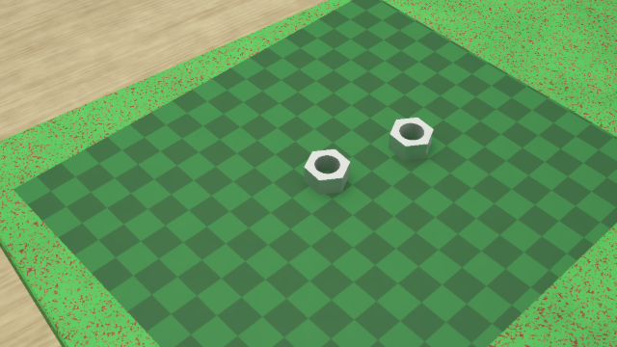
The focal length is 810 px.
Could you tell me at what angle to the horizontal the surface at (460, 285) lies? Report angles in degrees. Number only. 0
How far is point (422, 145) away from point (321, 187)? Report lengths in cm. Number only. 11.1
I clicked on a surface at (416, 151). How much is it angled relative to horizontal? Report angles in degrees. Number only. 90
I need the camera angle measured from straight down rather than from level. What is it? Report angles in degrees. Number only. 43
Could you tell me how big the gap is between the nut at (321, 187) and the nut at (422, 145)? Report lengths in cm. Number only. 5.6
